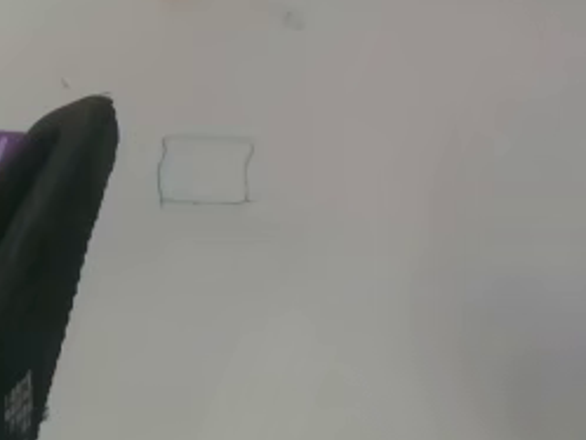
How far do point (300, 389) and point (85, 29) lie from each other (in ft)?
0.95

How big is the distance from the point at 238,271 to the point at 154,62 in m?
0.17

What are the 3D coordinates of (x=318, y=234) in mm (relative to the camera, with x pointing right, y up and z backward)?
(14, -7, -389)

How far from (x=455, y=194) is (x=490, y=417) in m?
0.12

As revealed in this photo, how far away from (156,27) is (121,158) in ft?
0.39

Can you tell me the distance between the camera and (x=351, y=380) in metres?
0.34

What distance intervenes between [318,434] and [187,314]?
8.4 cm

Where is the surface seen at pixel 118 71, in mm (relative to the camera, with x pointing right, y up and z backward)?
(-106, 91, -470)

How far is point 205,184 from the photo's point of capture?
41.1cm

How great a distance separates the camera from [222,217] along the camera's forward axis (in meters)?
0.40

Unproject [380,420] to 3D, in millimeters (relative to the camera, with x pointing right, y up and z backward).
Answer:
(37, -83, -326)

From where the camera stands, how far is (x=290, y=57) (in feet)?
1.56

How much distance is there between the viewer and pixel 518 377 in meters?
0.34

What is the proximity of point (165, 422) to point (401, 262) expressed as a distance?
132mm

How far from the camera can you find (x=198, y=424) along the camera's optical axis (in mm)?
328

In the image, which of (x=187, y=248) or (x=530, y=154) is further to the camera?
(x=530, y=154)

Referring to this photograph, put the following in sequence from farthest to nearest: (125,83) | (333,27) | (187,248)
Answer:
(333,27) → (125,83) → (187,248)

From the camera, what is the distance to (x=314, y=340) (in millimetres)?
351

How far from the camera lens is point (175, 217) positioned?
1.306ft

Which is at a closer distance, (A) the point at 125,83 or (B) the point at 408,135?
(B) the point at 408,135

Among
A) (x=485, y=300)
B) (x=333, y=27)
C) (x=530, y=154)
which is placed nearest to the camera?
(x=485, y=300)

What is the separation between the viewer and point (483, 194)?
40.3cm

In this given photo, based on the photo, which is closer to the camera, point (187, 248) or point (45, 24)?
point (187, 248)
